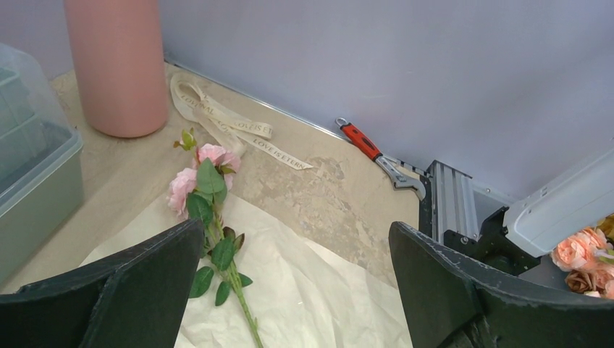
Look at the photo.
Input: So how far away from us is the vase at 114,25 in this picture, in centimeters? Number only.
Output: 38.1
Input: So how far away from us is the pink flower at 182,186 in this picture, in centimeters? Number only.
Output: 41.7
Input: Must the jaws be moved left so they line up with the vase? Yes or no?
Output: Yes.
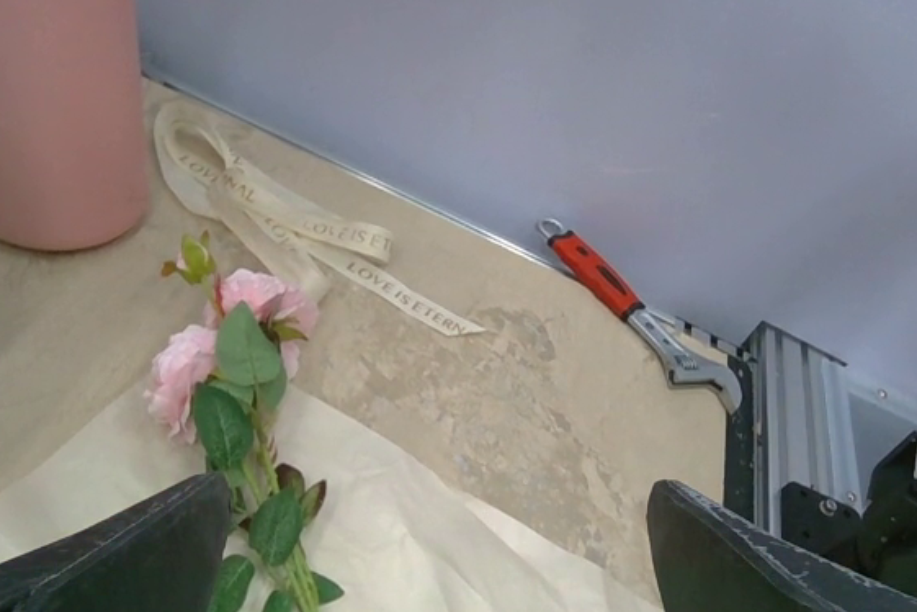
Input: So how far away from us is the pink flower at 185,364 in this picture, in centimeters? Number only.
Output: 40.0
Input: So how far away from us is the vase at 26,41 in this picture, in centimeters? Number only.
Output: 38.0
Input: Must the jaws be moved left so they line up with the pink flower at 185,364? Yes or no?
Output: Yes.
